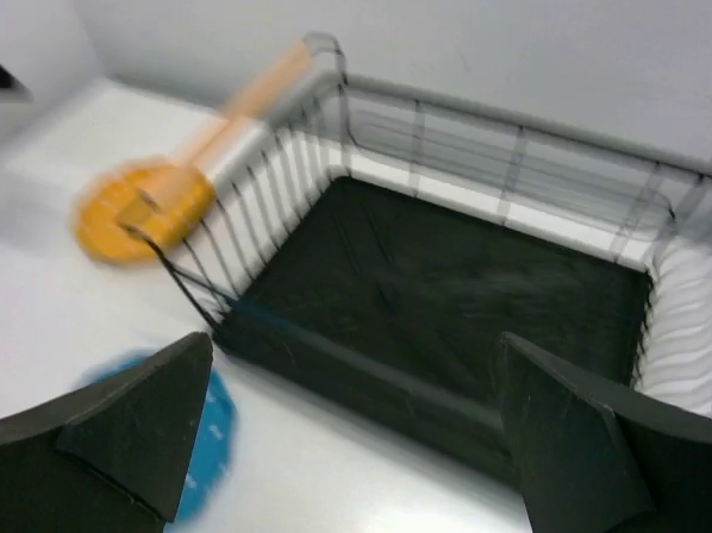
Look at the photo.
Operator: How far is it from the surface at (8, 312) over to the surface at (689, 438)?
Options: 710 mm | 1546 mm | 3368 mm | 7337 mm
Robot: 710 mm
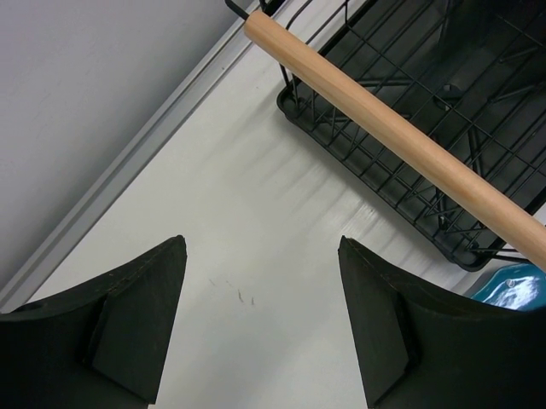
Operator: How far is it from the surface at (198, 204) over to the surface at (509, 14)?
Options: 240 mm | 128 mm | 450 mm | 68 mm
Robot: 450 mm
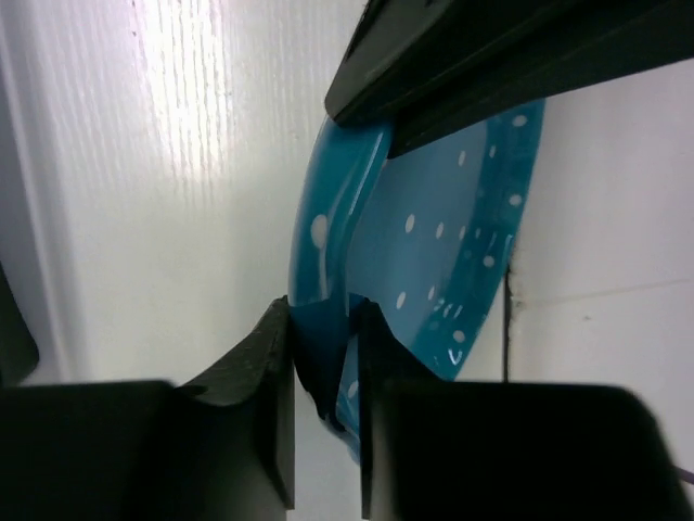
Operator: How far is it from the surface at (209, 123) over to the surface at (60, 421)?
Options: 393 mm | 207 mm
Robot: 207 mm
